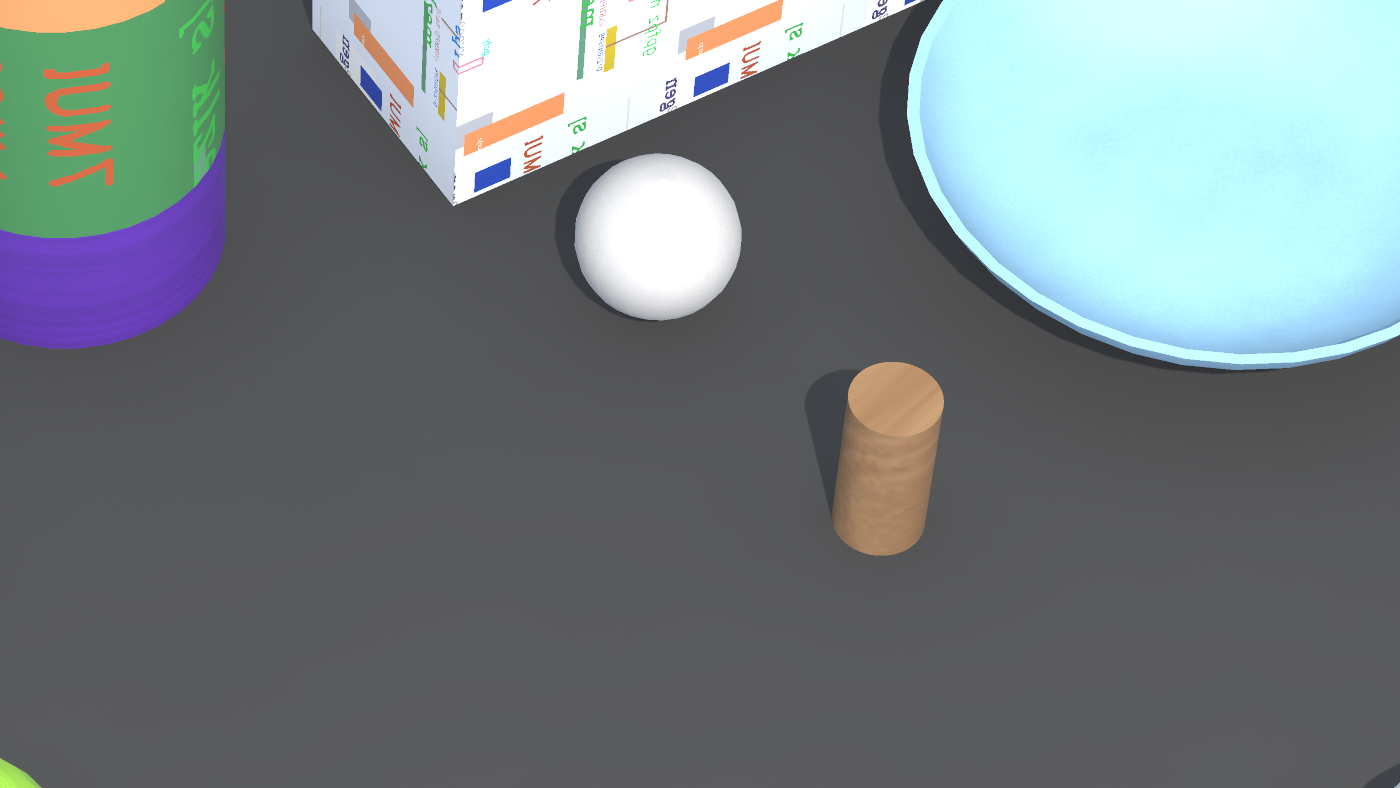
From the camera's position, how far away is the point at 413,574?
3.964 feet

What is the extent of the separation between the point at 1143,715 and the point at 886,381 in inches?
3.78

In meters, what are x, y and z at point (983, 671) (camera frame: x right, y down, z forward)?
(0.065, 0.063, 1.201)

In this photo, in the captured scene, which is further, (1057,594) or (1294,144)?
(1294,144)

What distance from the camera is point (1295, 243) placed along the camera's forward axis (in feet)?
4.21

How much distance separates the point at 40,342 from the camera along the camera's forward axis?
124.2 centimetres

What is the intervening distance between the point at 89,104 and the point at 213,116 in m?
0.05

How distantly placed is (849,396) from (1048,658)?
0.08 m

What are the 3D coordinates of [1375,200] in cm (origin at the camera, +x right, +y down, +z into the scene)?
(16.6, -4.8, 129.4)

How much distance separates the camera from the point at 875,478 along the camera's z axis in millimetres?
1199

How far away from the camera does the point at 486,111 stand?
4.132 feet

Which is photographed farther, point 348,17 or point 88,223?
point 348,17

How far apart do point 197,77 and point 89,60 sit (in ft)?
0.12

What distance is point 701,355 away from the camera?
49.42 inches

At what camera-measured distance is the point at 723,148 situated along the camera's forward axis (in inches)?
51.09

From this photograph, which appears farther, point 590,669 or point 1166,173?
point 1166,173

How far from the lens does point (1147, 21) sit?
4.330 feet
